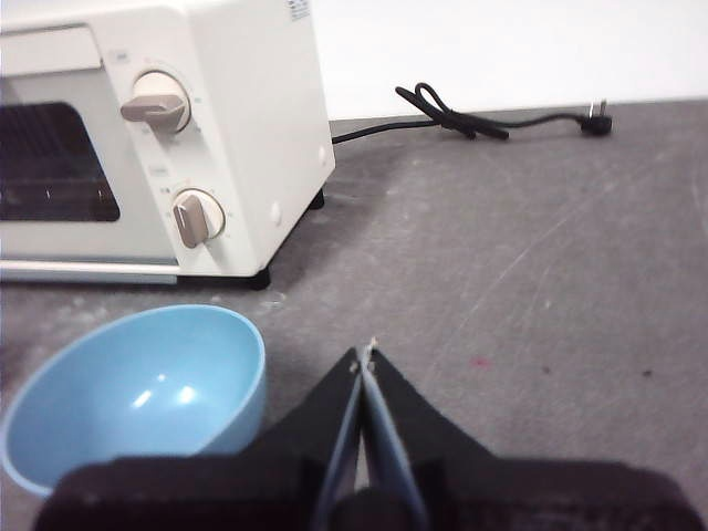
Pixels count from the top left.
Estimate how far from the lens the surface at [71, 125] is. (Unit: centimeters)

It's 32.9 centimeters away.

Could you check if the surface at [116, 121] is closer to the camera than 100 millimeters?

No.

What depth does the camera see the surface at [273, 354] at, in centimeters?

Looks like 33.3 centimeters.

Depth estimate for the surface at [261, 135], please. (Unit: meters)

About 0.357 meters.

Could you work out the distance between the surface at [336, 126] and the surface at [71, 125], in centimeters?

My estimate is 47.2 centimeters.

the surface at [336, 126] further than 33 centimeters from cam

Yes.

